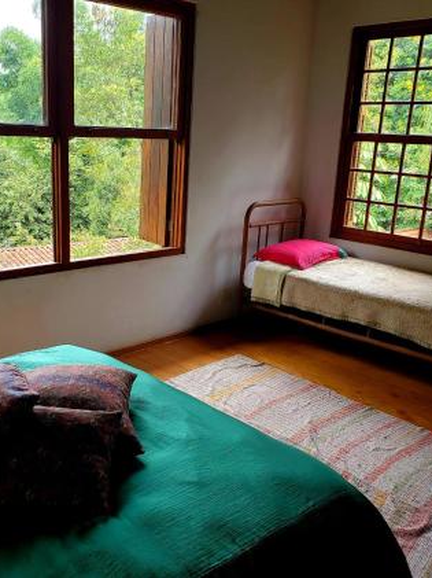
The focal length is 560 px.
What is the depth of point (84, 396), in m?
1.583
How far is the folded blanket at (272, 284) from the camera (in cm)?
378.8
